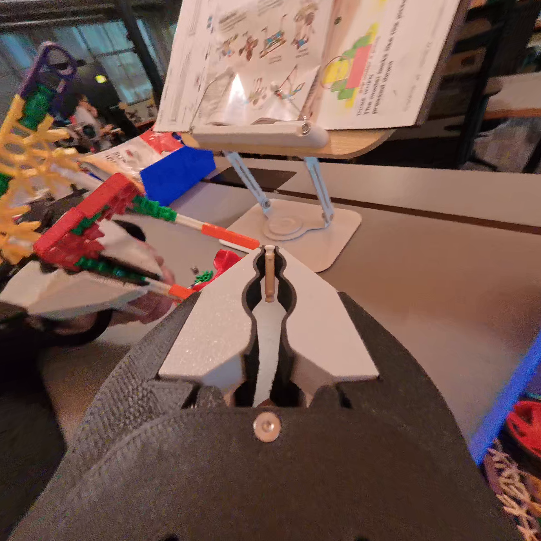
Prompt: camera to the point at x=179, y=279 distance pls
(Unit: cm) Reply in plain English.
Response: Roughly 37.9 centimetres.

Prompt: Could you figure out which of the point at x=292, y=270 and the point at x=531, y=535 is farther away? Reply in plain English.
Response: I think the point at x=531, y=535.

Prompt: I need to know: is the point at x=13, y=514 over 10 centimetres from the camera?
Response: yes

Prompt: As seen in the photo, which lies farther from the camera: the point at x=510, y=12 or the point at x=316, y=22? Reply in plain English.
Response: Probably the point at x=510, y=12.

Prompt: I'd like the distance from the camera to the point at x=540, y=418. (Unit: cm) Reply in plain English.
Response: 15.4 centimetres, roughly.

